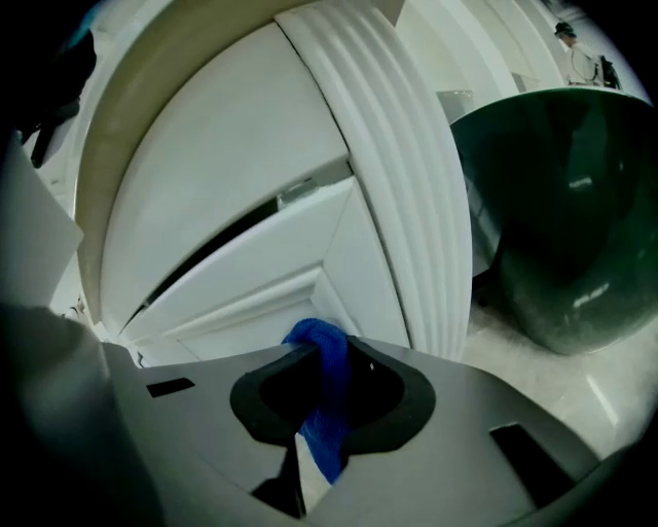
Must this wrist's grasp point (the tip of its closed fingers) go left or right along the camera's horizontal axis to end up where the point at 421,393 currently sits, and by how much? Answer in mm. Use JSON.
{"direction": "right", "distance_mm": 39}

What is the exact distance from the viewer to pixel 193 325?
101 millimetres

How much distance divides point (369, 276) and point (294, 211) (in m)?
0.047

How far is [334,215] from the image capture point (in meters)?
0.064

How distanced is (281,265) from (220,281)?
41 mm

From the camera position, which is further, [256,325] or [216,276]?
[256,325]

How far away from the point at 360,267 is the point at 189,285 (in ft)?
0.357

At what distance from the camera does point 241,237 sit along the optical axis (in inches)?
2.68

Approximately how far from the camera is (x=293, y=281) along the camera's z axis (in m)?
0.079

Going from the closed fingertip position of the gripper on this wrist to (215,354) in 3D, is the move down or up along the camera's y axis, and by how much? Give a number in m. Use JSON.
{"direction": "down", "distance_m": 0.050}

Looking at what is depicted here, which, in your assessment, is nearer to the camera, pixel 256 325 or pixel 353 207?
pixel 353 207

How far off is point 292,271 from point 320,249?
0.018 metres

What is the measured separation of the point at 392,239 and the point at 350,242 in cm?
2.0

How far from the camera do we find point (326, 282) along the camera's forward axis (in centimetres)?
7.9

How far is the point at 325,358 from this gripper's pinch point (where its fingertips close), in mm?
18

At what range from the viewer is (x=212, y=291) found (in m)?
0.082

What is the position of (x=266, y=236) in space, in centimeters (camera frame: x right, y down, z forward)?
(-3.0, -1.1, 6.6)

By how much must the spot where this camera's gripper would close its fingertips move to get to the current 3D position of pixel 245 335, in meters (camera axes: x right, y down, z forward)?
(-0.066, 0.008, 0.006)

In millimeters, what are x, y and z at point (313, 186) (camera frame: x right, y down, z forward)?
(-9, -33, 63)

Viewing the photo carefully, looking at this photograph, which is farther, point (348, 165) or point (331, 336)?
point (331, 336)

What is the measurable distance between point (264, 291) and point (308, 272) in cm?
3.0

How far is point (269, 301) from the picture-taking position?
8.6 centimetres

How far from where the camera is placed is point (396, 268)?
7.8 centimetres

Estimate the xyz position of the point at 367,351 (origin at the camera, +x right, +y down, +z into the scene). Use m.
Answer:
(0.020, 0.051, 0.080)

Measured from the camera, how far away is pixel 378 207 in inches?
2.47
